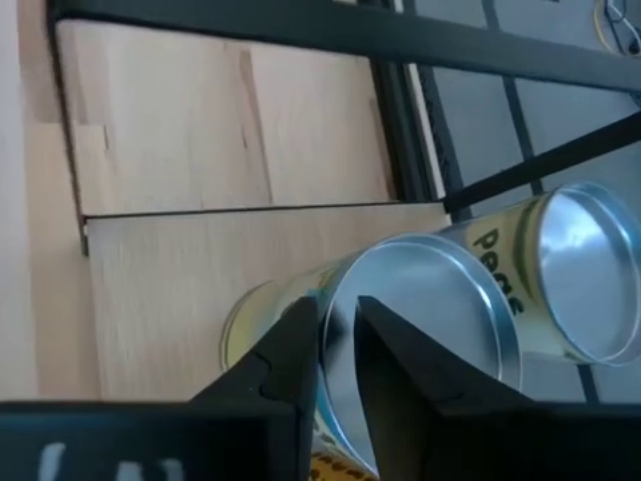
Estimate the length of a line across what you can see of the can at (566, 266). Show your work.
Real size ≈ 6.5 cm
Edge pixels: (521, 203), (632, 360)
Size in the image = √((632 − 521)² + (360 − 203)²) = 192 px
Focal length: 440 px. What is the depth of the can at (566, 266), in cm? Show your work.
Depth = focal length × real size ÷ size in the image = 440 × 6.5 ÷ 192 = 14.9 cm
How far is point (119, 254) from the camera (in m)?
0.18
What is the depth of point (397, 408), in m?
0.07
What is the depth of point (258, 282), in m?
0.20
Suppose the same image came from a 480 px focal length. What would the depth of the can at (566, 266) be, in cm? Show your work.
Depth = focal length × real size ÷ size in the image = 480 × 6.5 ÷ 192 = 16.2 cm
